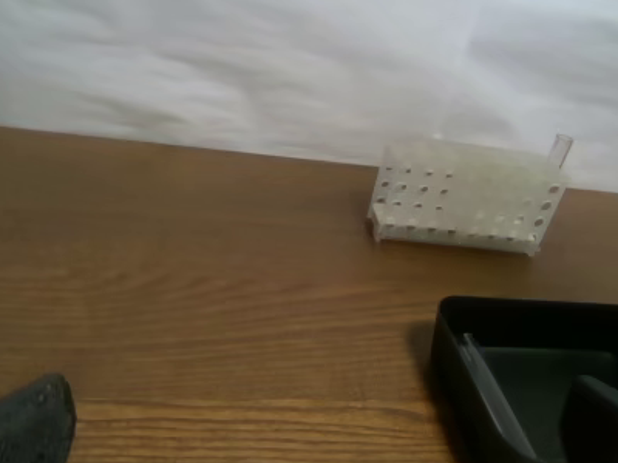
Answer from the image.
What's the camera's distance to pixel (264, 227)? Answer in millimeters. Its depth is about 490 mm.
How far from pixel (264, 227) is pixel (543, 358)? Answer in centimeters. Looks like 26.8 cm.
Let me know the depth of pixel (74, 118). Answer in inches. Looks like 23.4 in.
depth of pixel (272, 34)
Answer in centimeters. Estimated at 56.5 cm.
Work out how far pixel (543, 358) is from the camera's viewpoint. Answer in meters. Approximately 0.383 m.
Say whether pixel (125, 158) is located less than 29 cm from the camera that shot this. No.
